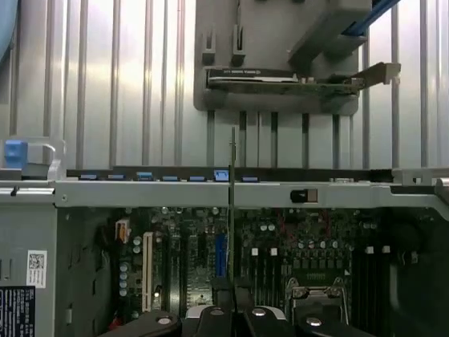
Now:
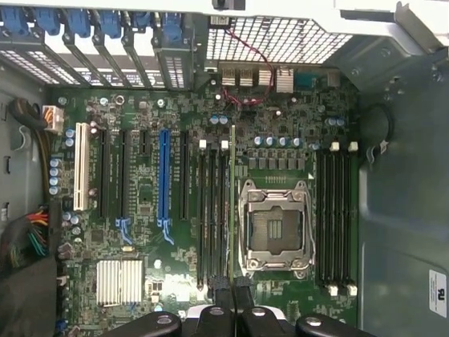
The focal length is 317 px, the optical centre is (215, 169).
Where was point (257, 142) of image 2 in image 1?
[300, 244]
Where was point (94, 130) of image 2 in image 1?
[158, 239]
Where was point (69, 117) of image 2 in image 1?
[134, 225]
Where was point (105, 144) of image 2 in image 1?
[168, 250]
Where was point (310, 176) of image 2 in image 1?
[346, 273]
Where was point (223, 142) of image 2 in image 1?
[272, 250]
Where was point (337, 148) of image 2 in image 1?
[371, 251]
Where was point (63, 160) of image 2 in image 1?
[130, 263]
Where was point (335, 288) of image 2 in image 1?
out of view
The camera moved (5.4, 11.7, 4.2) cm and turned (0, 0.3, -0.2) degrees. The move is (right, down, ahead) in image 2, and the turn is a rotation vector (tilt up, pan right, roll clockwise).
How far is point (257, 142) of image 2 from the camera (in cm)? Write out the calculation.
Same point in image 1: (300, 244)
Lens distortion: small
With the camera's turn undone = (300, 244) rotated by (0, -0.3, 0.2) degrees = (298, 244)
Parallax in y = 244 − 142 = 102 px
Pixels from centre = 244 − 169 = 75 px
Depth = (focal length × move down − pixels from centre × move ahead) ÷ parallax = (317 × 11.7 − 75 × 4.2) ÷ 102 = (3708.9 − 315) ÷ 102 = 3393.9 ÷ 102 = 33.3 cm
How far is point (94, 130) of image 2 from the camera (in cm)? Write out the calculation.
Same point in image 1: (158, 239)
Lens distortion: small
With the camera's turn undone = (158, 239) rotated by (0, -0.3, 0.2) degrees = (156, 239)
Parallax in y = 239 − 130 = 109 px
Pixels from centre = 239 − 169 = 70 px
Depth = (focal length × move down − pixels from centre × move ahead) ÷ parallax = (317 × 11.7 − 70 × 4.2) ÷ 109 = (3708.9 − 294) ÷ 109 = 3414.9 ÷ 109 = 31.3 cm
